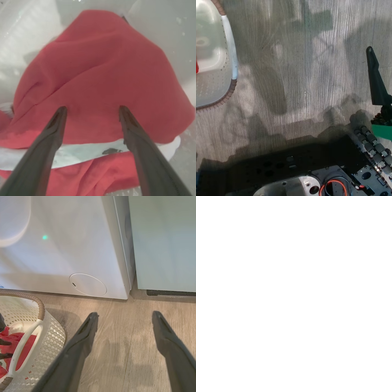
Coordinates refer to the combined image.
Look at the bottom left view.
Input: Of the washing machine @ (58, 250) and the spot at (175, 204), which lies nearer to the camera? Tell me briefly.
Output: The spot at (175, 204), it seems.
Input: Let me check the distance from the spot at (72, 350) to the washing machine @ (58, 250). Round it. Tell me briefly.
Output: Somewhere around 28 centimetres.
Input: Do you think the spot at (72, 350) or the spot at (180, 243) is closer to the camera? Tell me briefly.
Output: The spot at (72, 350), I think.
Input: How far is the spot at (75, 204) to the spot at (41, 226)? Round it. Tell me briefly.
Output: 10 centimetres
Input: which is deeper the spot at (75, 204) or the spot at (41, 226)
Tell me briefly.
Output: The spot at (41, 226), I'd say.
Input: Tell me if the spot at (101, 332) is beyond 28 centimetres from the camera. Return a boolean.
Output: True
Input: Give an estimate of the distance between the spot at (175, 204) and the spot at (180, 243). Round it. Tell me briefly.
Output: Roughly 7 centimetres.
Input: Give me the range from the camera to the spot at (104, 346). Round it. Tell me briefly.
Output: Close to 39 centimetres.
